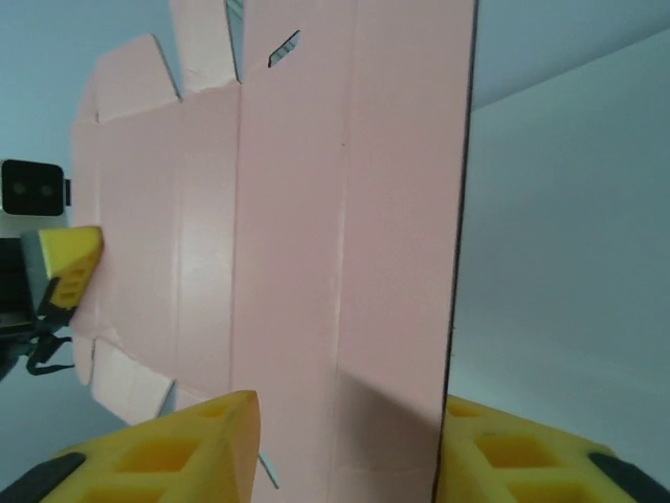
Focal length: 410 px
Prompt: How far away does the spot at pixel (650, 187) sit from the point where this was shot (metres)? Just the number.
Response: 0.321

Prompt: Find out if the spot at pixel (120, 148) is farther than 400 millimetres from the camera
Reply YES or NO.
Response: NO

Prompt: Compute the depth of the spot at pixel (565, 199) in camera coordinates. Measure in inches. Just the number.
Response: 15.2

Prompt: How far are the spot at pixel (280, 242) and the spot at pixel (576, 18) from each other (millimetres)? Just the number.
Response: 543

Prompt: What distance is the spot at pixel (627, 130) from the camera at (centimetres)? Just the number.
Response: 37.5

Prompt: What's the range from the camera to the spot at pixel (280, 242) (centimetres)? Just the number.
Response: 13.1

